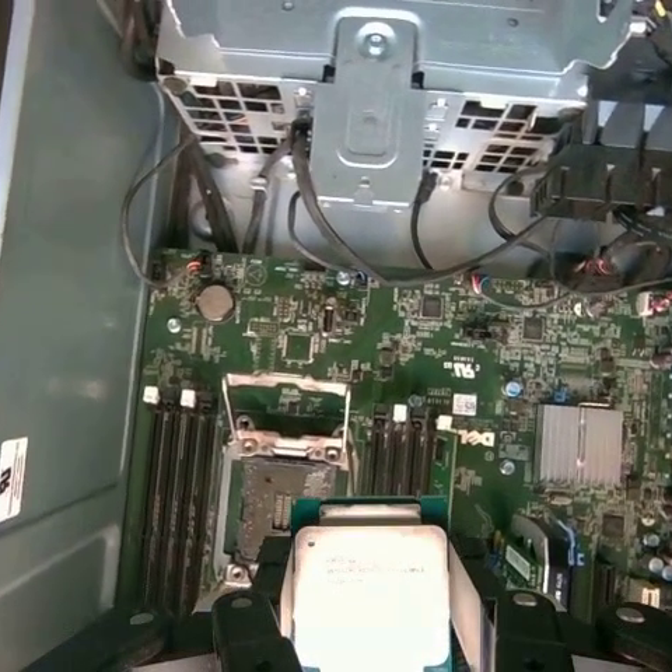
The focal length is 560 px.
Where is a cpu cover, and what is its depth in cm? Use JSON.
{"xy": [283, 409], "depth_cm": 31.5}
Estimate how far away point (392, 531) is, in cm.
15.5
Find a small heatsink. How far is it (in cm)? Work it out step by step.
Pixel: (581, 445)
Endpoints: (536, 443), (622, 447)
Apparent span = sqrt((622 - 536)^2 + (447 - 443)^2) = 86 px
Real span: about 4.7 cm
Distance from the camera = focal length * real span / apparent span = 560 * 4.7 / 86 = 30.6 cm
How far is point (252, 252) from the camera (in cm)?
33.6
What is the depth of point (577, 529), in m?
0.307
